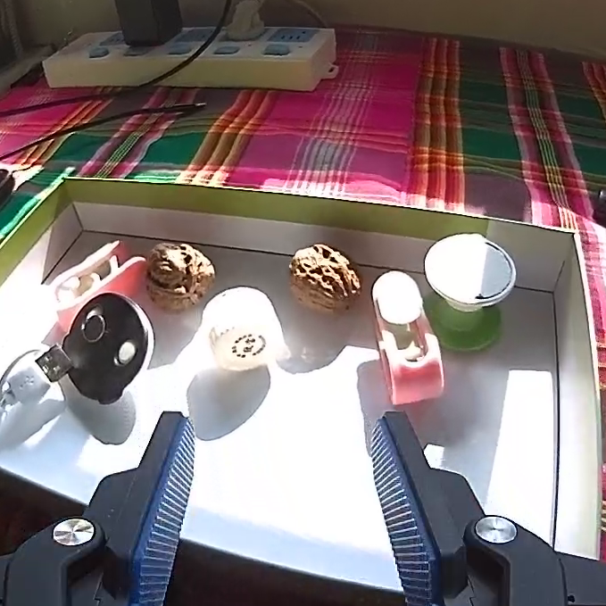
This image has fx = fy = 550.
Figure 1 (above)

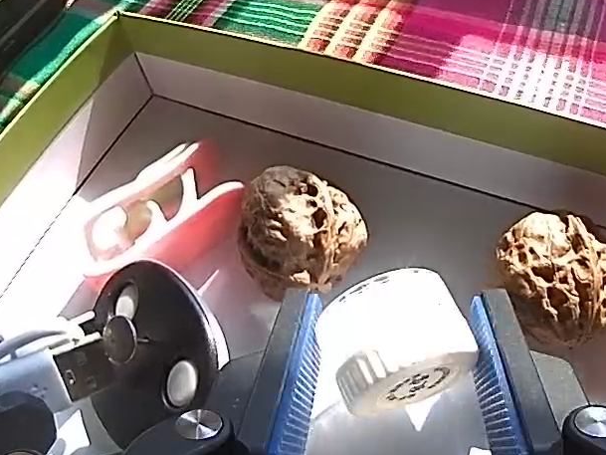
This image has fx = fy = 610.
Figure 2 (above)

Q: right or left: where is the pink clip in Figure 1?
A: right
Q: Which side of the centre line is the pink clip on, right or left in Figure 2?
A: left
